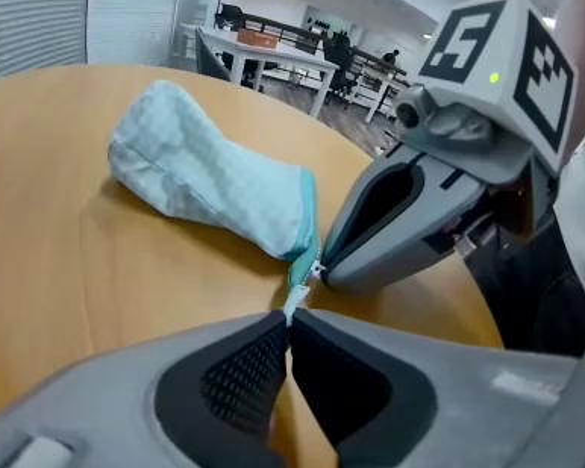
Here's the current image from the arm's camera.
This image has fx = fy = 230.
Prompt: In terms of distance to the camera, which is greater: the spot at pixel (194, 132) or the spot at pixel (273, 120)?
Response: the spot at pixel (273, 120)

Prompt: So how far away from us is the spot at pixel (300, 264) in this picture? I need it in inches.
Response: 6.1 in

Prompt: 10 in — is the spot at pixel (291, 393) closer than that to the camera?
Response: yes

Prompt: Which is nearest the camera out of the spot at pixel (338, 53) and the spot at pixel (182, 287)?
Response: the spot at pixel (182, 287)

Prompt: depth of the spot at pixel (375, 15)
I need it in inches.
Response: 148.5 in

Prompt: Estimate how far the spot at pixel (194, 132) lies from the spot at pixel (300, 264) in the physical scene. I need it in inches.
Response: 4.9 in

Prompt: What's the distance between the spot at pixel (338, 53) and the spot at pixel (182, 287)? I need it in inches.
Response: 144.3 in

